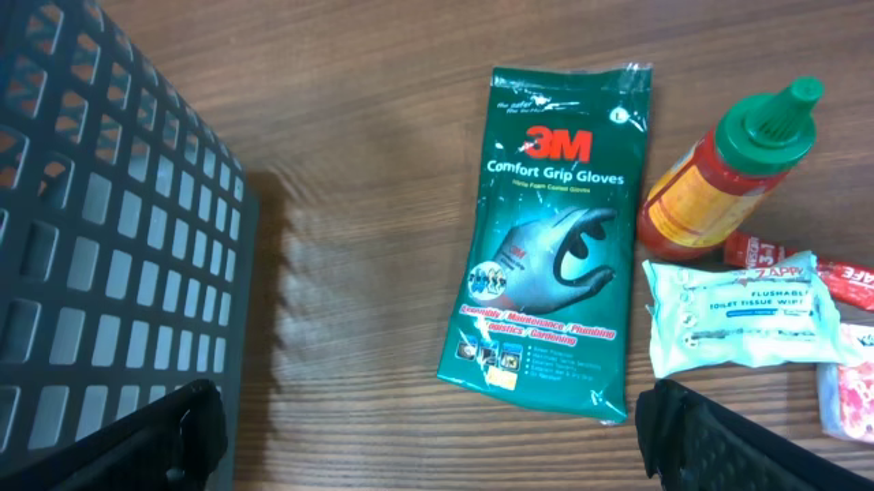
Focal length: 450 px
Say whether the bottle is less than 12 cm from the pincer tips.
no
Left or right: where is the green ribbed lid relative to the jaws?
right
Along the gripper's pointing direction, would the white packet at (754,318) lie beyond a 8 cm advance?
yes
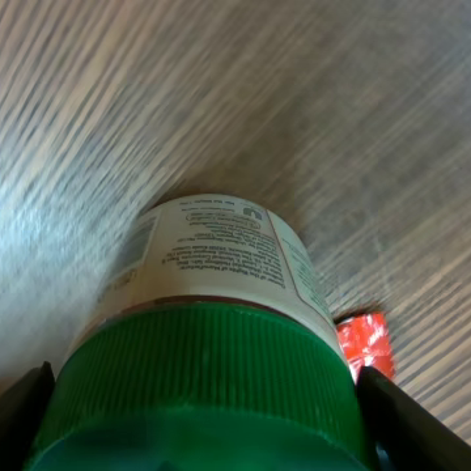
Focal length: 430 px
Say whether the green ribbed lid is less than 6 cm from the pincer tips.
yes
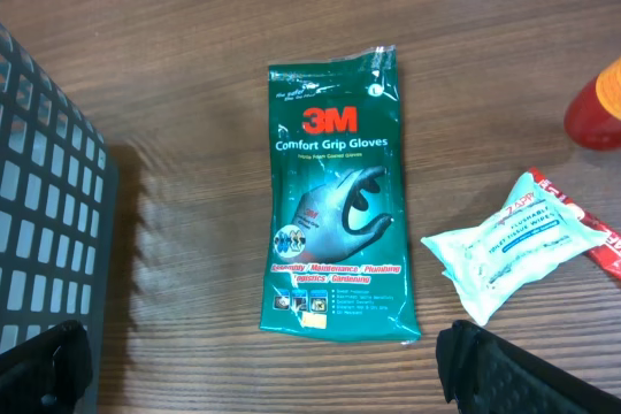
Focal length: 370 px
Say whether the bottle is less than 60 cm from the pincer tips.
yes
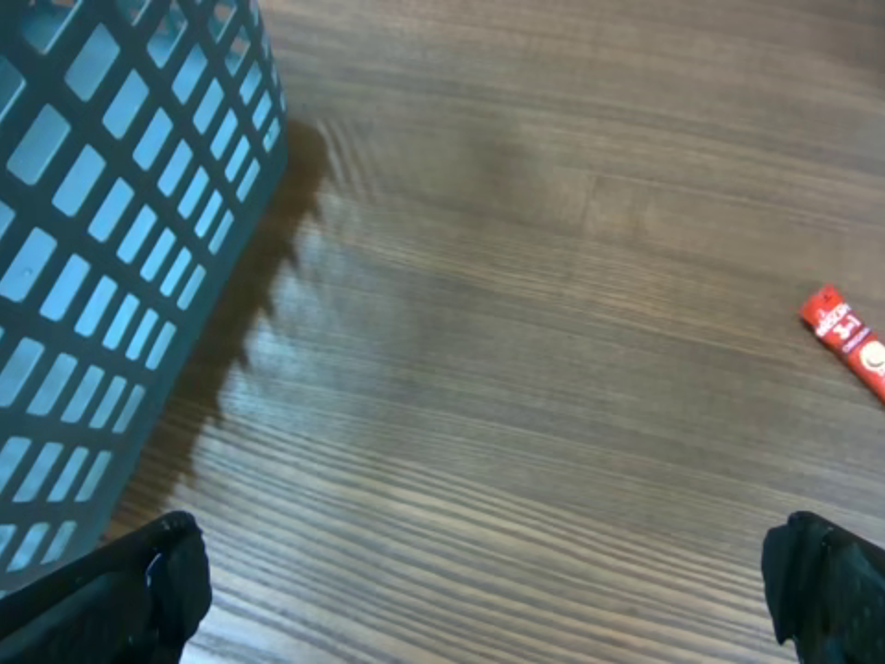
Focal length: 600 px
Say whether the basket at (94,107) is less than 10 cm from the pincer tips.
no
